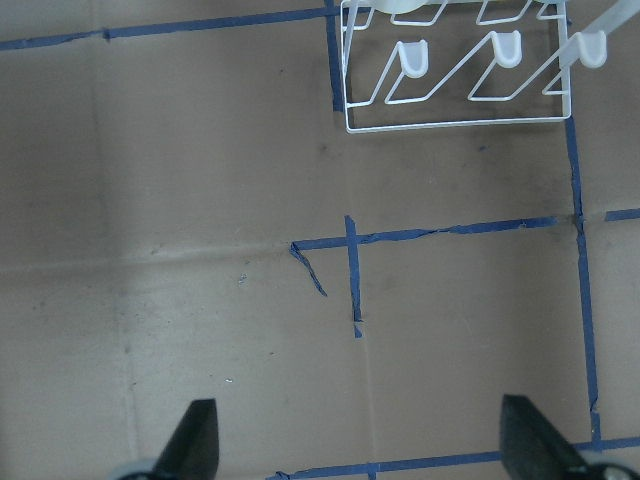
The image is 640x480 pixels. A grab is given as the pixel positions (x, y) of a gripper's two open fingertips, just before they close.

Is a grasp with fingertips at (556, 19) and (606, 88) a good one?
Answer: Yes

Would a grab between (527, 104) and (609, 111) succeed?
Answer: No

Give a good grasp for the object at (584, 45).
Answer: [[530, 51], [613, 59]]

